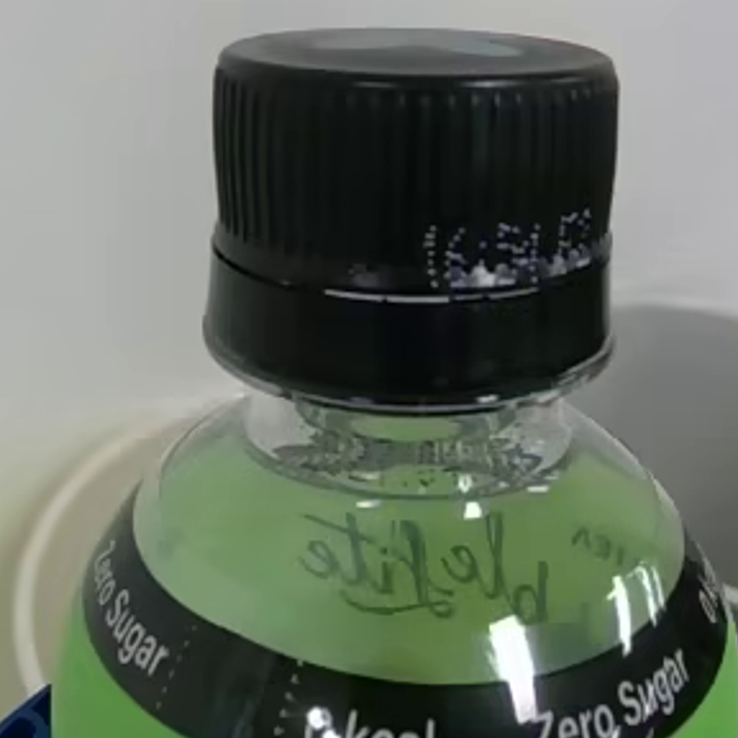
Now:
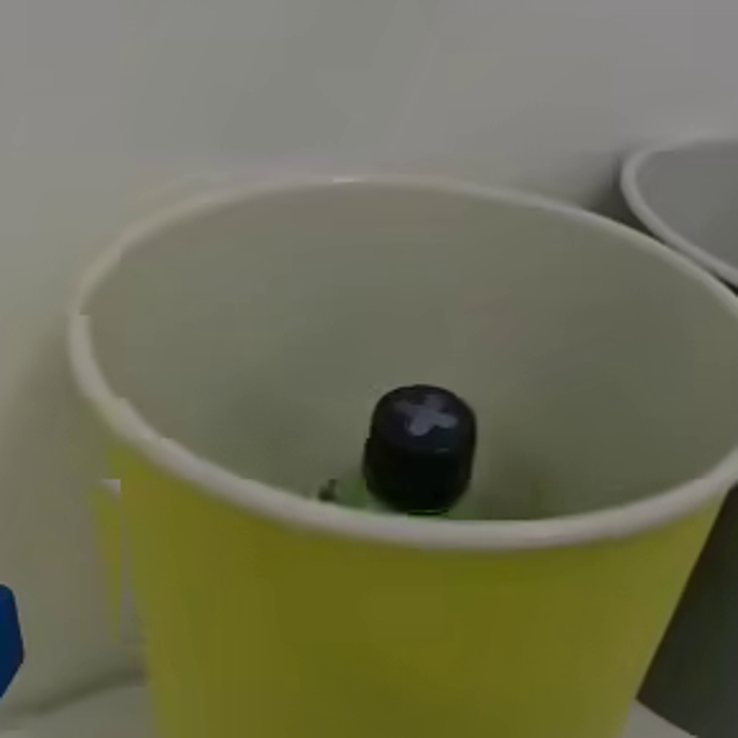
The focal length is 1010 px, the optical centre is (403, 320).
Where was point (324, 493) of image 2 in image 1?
[239, 658]
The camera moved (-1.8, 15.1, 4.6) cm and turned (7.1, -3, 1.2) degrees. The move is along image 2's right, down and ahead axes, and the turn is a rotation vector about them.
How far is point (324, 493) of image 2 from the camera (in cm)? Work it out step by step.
Match in image 1: (239, 658)
Lens distortion: small
Corrected for the turn = (239, 658) rotated by (-7.1, 3, -1.2) degrees = (295, 804)
Shift in y = 804 − 493 = 311 px
Pixels from centre = 804 − 320 = 484 px
Depth = (focal length × move down − pixels from centre × move ahead) / shift = (1010 × 15.1 − 484 × 4.6) / 311 = (15251 − 2226.4) / 311 = 13024.6 / 311 = 41.9 cm
